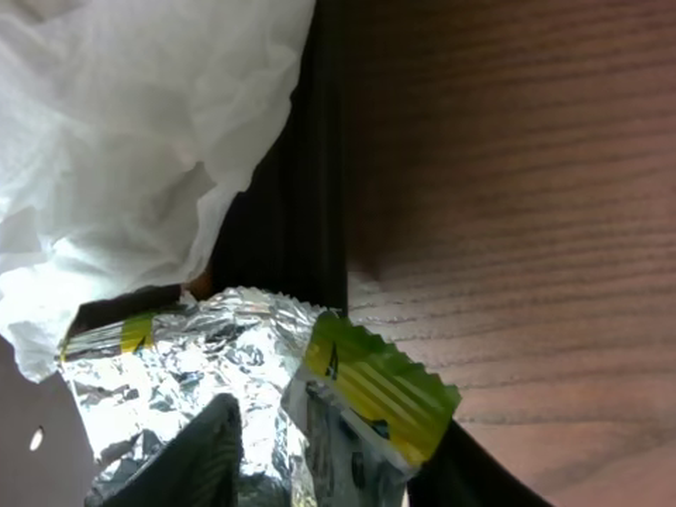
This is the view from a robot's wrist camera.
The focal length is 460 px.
estimated depth of the yellow-green foil-edged wrapper at pixel (224, 351): 10.6 centimetres
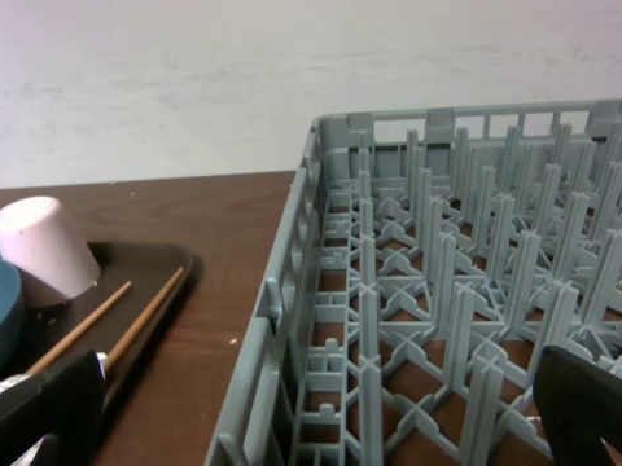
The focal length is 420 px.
estimated depth of the rack at pixel (494, 259): 34.4 centimetres
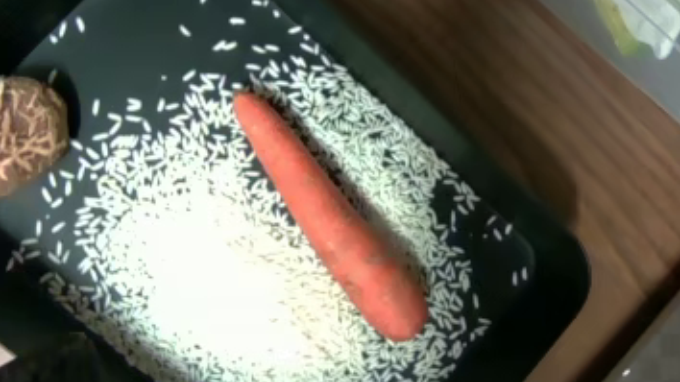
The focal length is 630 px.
estimated depth of the black tray at pixel (536, 283): 31.8 centimetres
